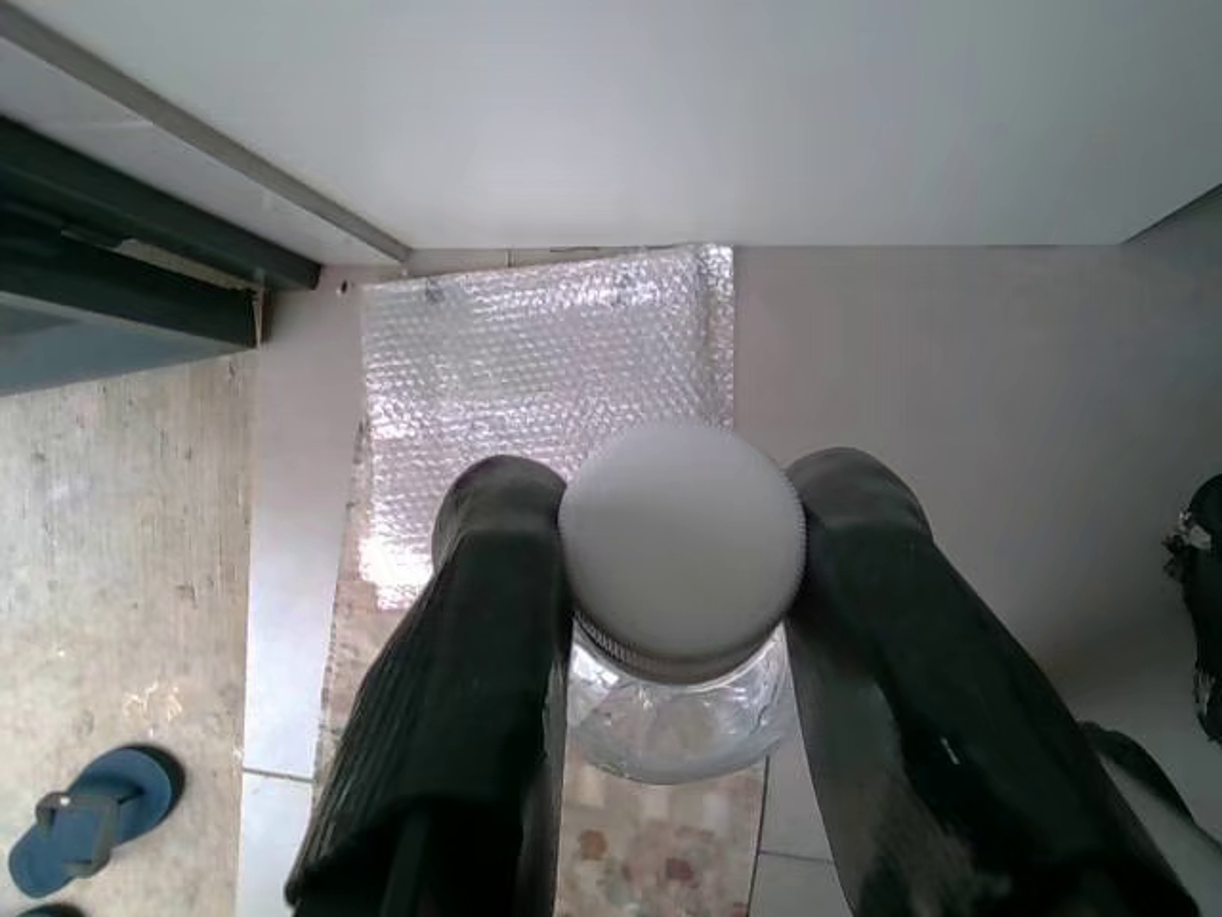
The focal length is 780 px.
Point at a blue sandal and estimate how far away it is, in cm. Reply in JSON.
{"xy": [88, 853], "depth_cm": 80.6}
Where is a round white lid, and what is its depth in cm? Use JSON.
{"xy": [682, 547], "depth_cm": 8.0}
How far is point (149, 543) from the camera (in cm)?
82.9
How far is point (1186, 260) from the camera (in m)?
0.57
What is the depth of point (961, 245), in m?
0.60
